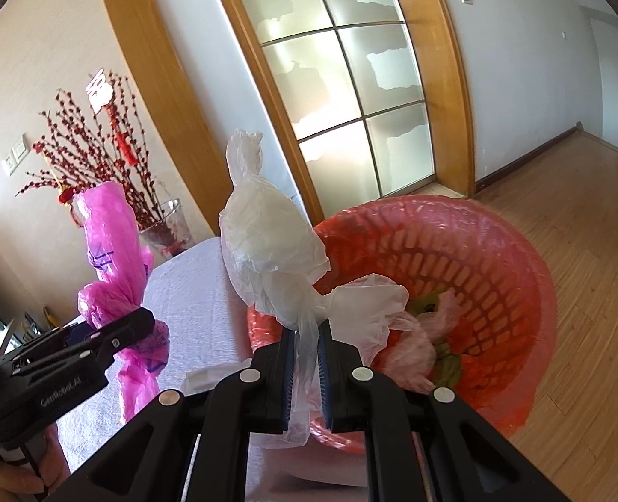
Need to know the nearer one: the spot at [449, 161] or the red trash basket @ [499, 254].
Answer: The red trash basket @ [499, 254]
